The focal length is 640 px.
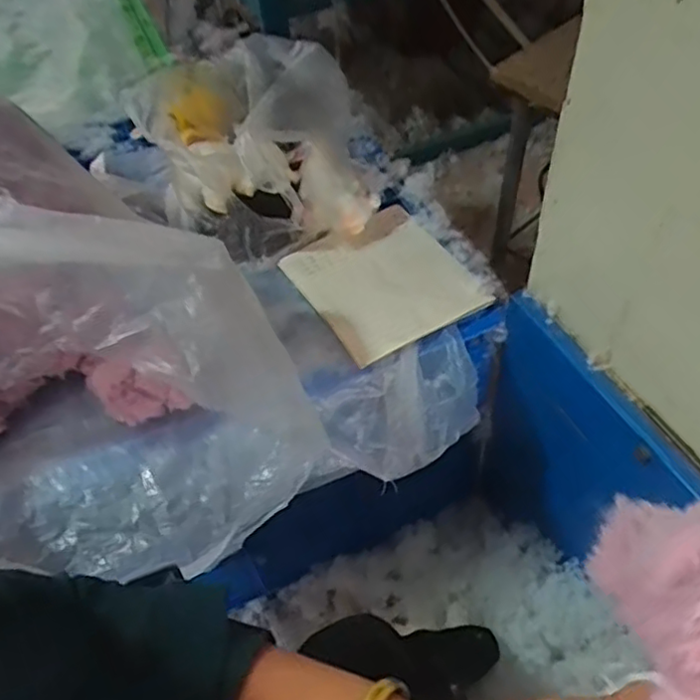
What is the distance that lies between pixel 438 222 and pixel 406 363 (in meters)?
0.208

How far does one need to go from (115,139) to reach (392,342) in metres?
0.537

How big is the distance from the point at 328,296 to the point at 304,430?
0.605 ft

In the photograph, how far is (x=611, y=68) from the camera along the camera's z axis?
0.450 metres

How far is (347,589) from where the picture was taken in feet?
3.049

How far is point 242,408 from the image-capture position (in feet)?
1.938

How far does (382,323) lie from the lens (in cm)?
66.6

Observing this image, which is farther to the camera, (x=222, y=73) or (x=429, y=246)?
(x=222, y=73)

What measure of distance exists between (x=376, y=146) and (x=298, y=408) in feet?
1.610

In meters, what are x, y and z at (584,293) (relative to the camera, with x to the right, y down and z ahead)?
(0.214, -0.051, 0.589)

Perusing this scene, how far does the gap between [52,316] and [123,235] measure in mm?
89

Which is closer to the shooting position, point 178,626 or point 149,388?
point 178,626

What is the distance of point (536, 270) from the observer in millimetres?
622

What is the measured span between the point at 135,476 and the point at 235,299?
0.639ft

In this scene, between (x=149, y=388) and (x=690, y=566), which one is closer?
(x=690, y=566)

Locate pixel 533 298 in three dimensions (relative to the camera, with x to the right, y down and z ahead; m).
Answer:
(0.180, -0.050, 0.630)

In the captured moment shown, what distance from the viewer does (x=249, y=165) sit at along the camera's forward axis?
668mm

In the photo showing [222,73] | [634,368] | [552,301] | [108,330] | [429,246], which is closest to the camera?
[108,330]

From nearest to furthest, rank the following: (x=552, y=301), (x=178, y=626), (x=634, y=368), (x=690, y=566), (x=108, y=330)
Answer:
1. (x=690, y=566)
2. (x=178, y=626)
3. (x=108, y=330)
4. (x=634, y=368)
5. (x=552, y=301)

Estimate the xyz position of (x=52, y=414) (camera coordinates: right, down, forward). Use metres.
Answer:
(-0.288, 0.062, 0.622)

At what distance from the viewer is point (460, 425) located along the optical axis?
0.641 metres

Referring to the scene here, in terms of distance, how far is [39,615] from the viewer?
0.300 meters

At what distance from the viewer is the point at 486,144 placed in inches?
64.93
